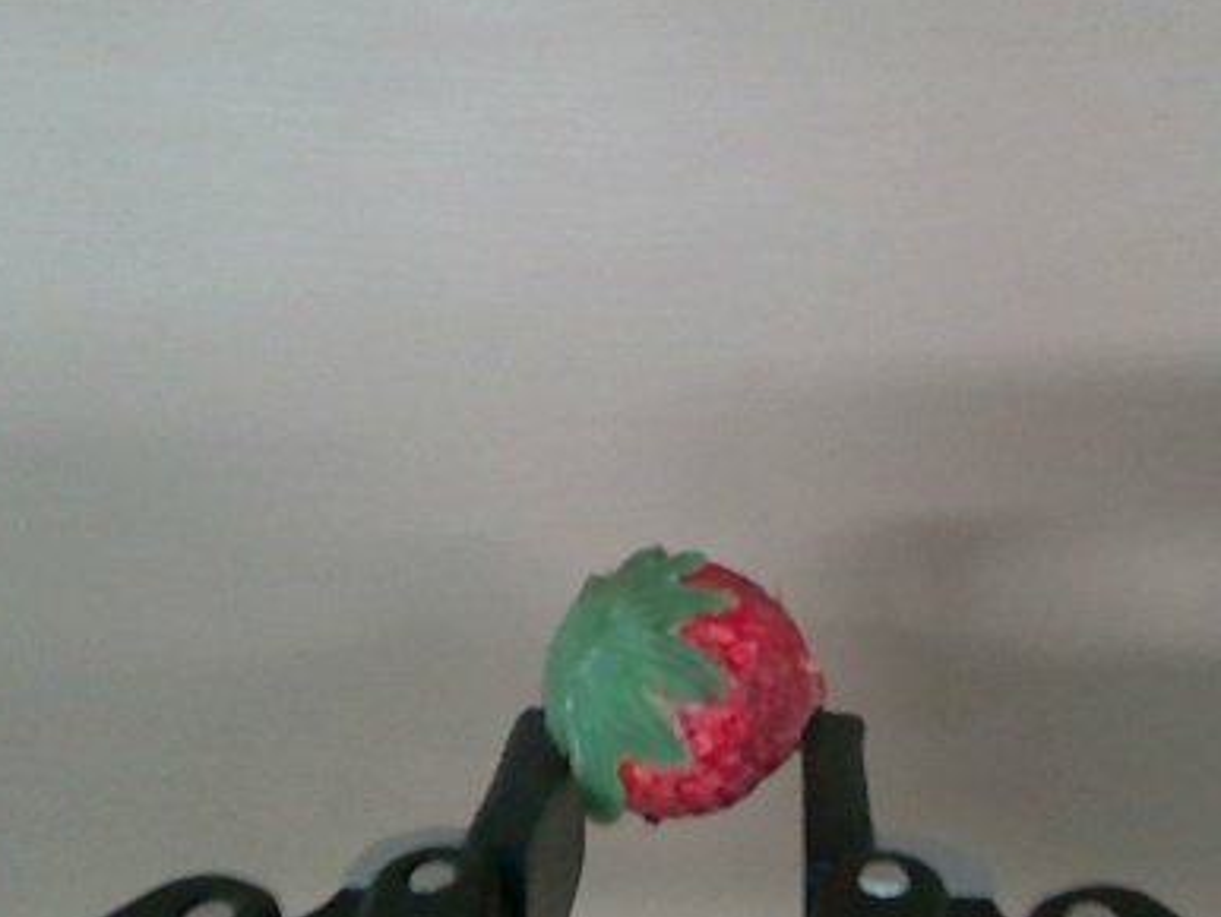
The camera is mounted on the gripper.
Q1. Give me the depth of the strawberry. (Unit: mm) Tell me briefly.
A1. The range from the camera to the strawberry is 138 mm.

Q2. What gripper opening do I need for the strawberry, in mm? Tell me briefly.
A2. The strawberry has a width of 31 mm.

